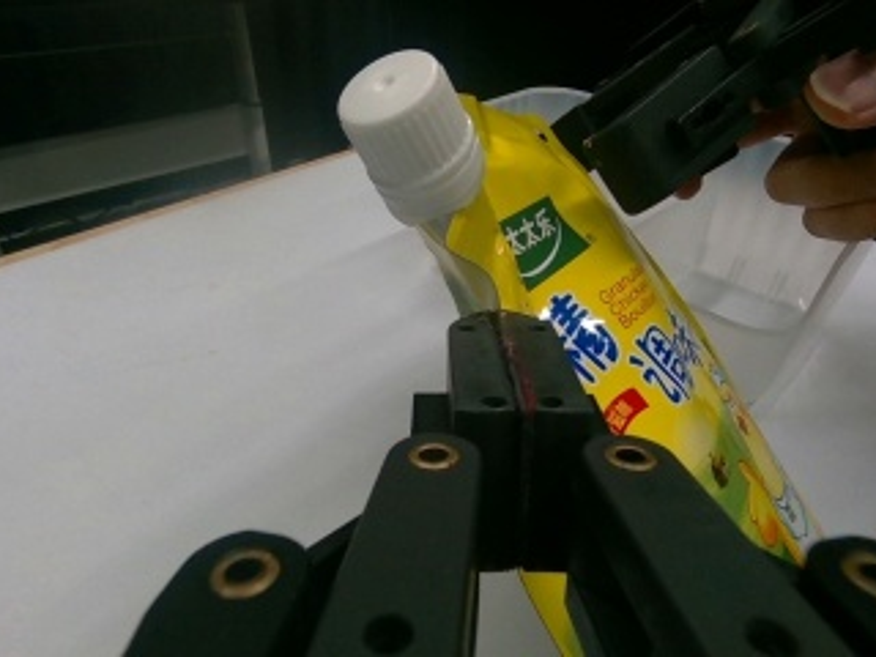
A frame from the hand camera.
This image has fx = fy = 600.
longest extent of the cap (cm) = 3.7
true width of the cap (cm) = 2.4
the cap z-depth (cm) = 12.0
